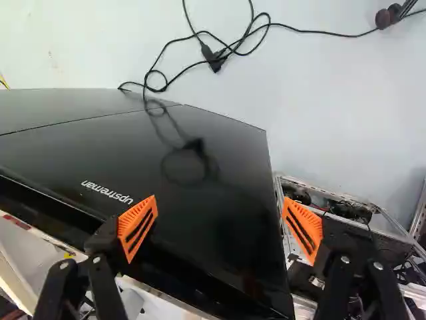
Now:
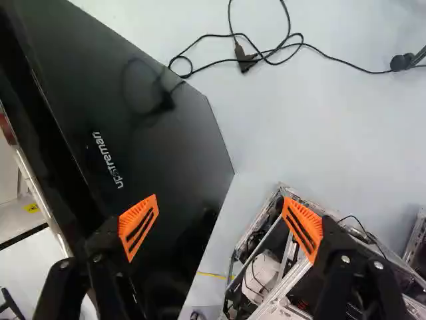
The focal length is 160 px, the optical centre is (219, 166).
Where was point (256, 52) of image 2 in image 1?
[224, 46]
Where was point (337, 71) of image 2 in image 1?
[314, 44]
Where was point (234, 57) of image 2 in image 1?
[203, 58]
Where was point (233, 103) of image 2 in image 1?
[215, 105]
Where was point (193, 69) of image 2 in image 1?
[167, 81]
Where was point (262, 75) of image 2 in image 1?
[236, 68]
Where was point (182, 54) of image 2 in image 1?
[153, 68]
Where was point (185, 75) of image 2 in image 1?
[162, 88]
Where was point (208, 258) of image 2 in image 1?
hidden
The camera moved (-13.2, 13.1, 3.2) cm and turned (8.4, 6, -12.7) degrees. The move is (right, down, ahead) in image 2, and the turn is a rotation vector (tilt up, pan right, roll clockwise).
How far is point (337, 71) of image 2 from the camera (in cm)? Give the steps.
Match in image 1: (314, 44)
Lens distortion: small
Corrected for the turn = (314, 44) rotated by (-8.4, -6, 12.7) degrees = (305, 101)
Disparity in x = 305 - 337 = -32 px
Pixels from centre = 305 - 219 = 86 px
Depth = (focal length * move right - pixels from centre * move ahead) / disparity = (160 * (-13.2) - 86 * 3.2) / (-32) = (-2112 - 275.2) / (-32) = -2387.2 / (-32) = 74.6 cm
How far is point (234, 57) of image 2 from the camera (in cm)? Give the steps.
Match in image 1: (203, 58)
Lens distortion: small
Corrected for the turn = (203, 58) rotated by (-8.4, -6, 12.7) degrees = (208, 86)
Disparity in y = 86 - 57 = 29 px
Pixels from centre = 86 - 166 = -80 px
Depth = (focal length * move down - pixels from centre * move ahead) / disparity = (160 * 13.1 - (-80) * 3.2) / 29 = (2096 - (-256)) / 29 = 2352 / 29 = 81.1 cm
